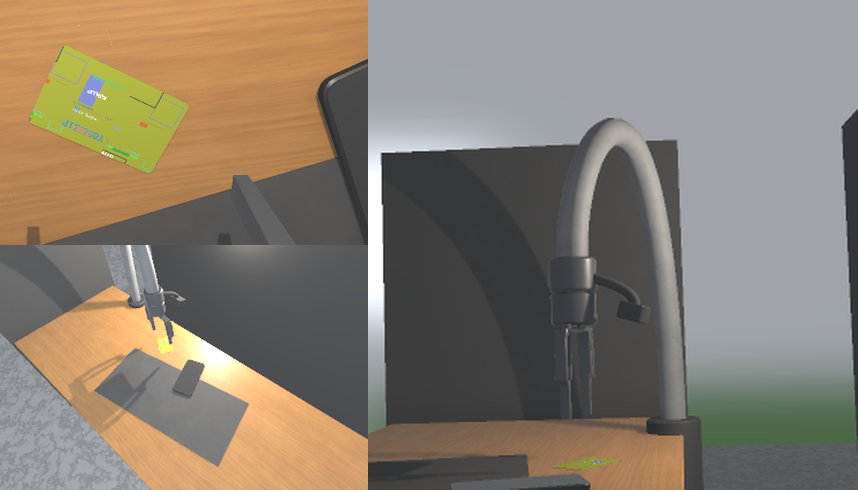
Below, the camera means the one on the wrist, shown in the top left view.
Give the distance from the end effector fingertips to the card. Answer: 6.4 cm, roughly.
